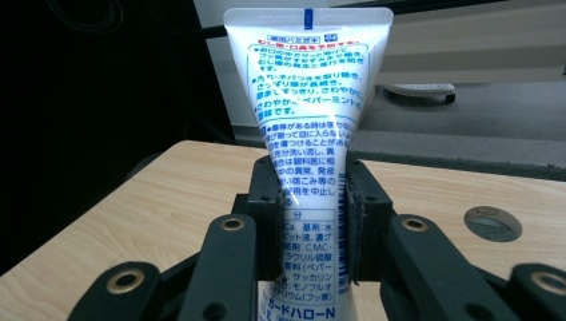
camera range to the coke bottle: No coke bottle in this image.
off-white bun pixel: No off-white bun in view.
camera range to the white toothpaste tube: 0.09 m.
